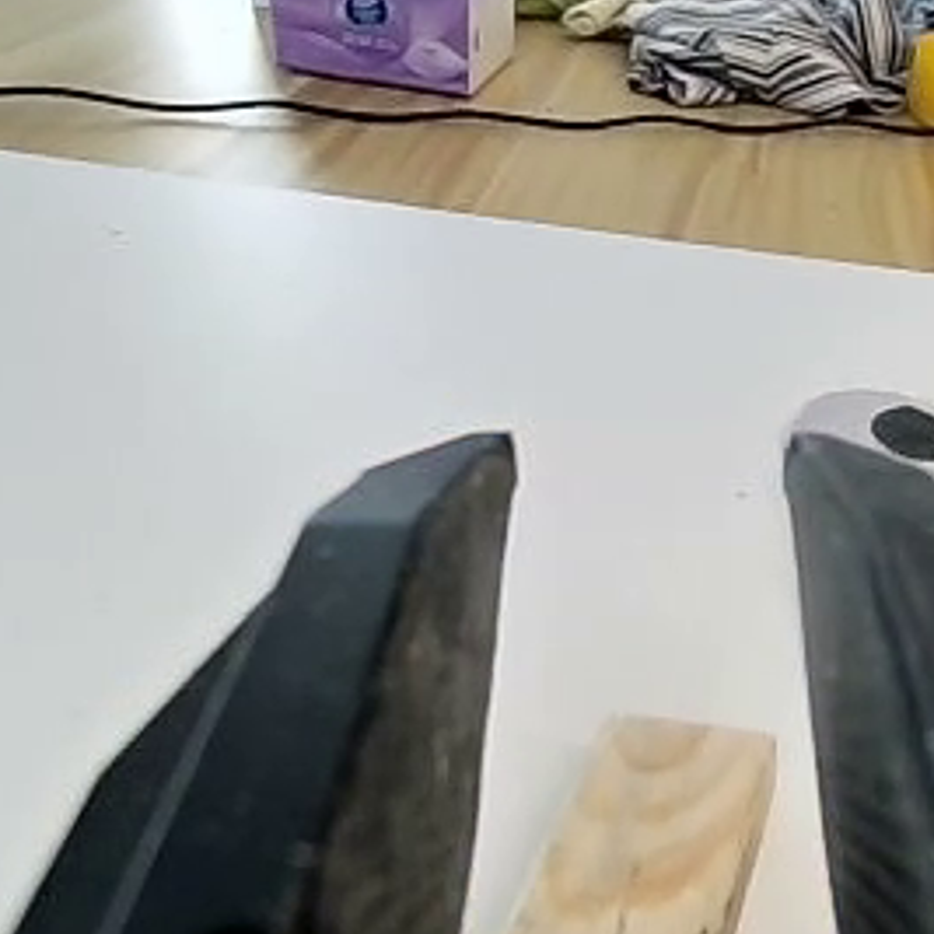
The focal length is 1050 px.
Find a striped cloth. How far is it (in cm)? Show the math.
Location: (781, 36)
Edge pixels: (630, 25), (912, 48)
Span in pixels = √((912 - 630)² + (48 - 25)²) = 283 px
Physical span ≈ 16.8 cm
Distance from the camera = focal length · physical span / span in pixels = 1050 · 16.8 / 283 = 62.3 cm
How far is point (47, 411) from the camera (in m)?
0.305
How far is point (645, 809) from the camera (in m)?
0.194
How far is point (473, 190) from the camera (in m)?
0.481
